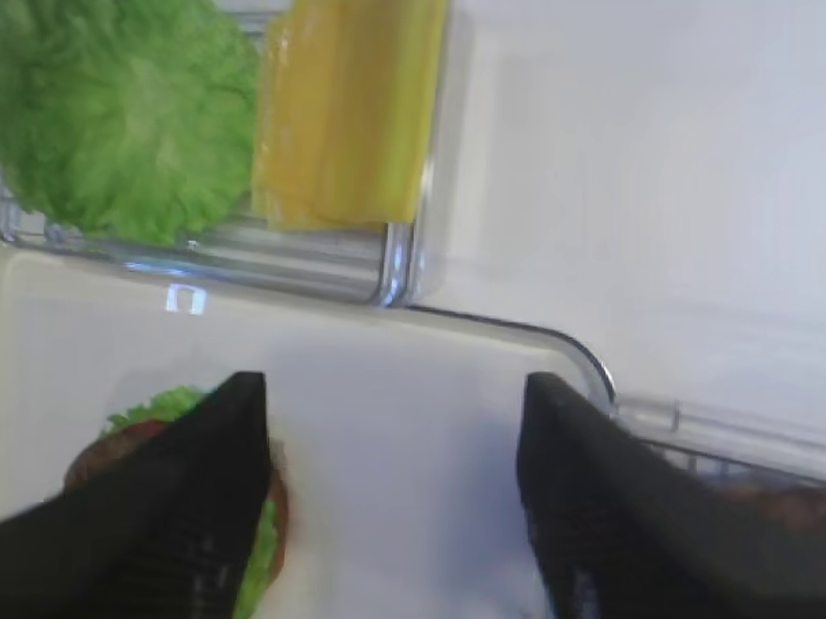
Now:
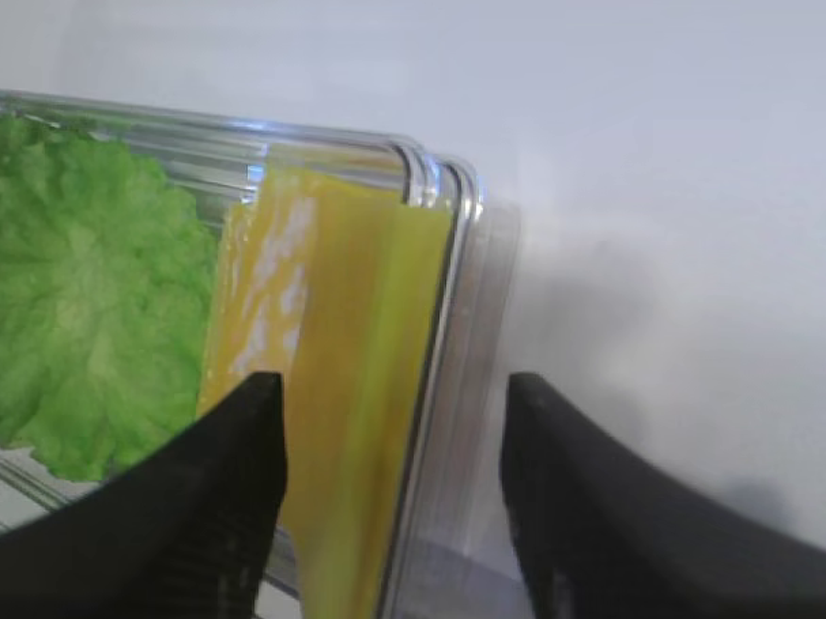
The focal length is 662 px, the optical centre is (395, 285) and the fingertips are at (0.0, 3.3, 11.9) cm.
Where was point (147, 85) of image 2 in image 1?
out of view
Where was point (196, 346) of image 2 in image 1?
[245, 131]
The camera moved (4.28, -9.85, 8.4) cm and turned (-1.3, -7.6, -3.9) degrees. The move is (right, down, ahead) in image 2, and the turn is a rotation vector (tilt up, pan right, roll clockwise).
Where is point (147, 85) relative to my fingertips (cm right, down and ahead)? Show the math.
In image 1: out of view, so can't triangulate
Depth by eye ≈ 27.4 cm
Right of the camera = (x − centre x) × depth ÷ focal length = (147 − 395) × 27.4 ÷ 662 = -10.3 cm
Down from the camera = (y − centre y) × depth ÷ focal length = (85 − 285) × 27.4 ÷ 662 = -8.3 cm
From the fingertips = (right, down, depth) − fingertips = (-10.3, -8.3, 27.4) − (0.0, 3.3, 11.9) = (-10.3, -11.6, 15.5) cm
Would closing now pinch that exact spot? no
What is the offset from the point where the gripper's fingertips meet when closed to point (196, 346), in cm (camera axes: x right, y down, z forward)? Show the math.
In image 1: (245, 131)
Lens distortion: small
Without the rotation = (245, 131) rotated by (1.3, 7.6, 3.9) degrees = (346, 112)
Parallax in y = 112 − 346 = -234 px
Pixels from centre = 112 − 285 = -173 px
Depth = (focal length × move down − pixels from centre × move ahead) ÷ parallax = (662 × (-9.85) − (-173) × 8.4) ÷ (-234) = (-6520.7 − (-1453.2)) ÷ (-234) = -5067.5 ÷ (-234) = 21.7 cm
Right of the camera = (x − centre x) × depth ÷ focal length = (196 − 395) × 21.7 ÷ 662 = -6.5 cm
Down from the camera = (y − centre y) × depth ÷ focal length = (346 − 285) × 21.7 ÷ 662 = 2.0 cm
From the fingertips = (right, down, depth) − fingertips = (-6.5, 2.0, 21.7) − (0.0, 3.3, 11.9) = (-6.5, -1.3, 9.8) cm
Would closing now pinch that exact spot? no
